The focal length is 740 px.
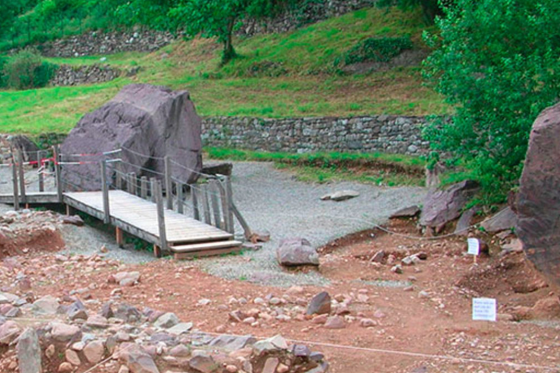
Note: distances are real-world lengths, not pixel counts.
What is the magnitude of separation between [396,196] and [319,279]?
6.69 meters

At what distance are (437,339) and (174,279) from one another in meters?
3.67

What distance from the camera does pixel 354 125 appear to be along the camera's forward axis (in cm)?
2033

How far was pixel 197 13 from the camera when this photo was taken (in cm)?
2518

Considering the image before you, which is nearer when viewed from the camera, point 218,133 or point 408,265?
point 408,265

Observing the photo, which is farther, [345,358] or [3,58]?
[3,58]

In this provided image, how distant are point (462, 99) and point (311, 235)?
345 centimetres

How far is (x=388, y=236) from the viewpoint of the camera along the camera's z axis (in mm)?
13279

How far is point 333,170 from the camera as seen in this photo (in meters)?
19.3

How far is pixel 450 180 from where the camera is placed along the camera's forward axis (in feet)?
48.7

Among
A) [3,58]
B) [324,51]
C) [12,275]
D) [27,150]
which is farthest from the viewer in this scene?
[3,58]

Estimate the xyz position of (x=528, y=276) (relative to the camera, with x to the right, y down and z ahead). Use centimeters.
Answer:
(332, 121, 996)

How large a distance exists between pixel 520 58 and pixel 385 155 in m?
7.91

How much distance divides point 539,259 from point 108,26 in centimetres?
3501

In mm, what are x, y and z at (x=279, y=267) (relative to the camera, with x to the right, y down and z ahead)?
(-12, 1125, 10373)

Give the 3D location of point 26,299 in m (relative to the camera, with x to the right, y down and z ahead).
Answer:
(-2.60, 1.16, 7.60)

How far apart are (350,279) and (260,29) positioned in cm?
2560

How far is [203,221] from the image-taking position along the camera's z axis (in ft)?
42.9

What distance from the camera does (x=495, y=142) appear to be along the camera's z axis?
480 inches

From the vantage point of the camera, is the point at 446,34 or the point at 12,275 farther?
the point at 446,34

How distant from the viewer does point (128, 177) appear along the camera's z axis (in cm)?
1541

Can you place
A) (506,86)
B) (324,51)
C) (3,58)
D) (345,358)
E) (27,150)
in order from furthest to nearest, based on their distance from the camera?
(3,58), (324,51), (27,150), (506,86), (345,358)

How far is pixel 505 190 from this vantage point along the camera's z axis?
12385 mm
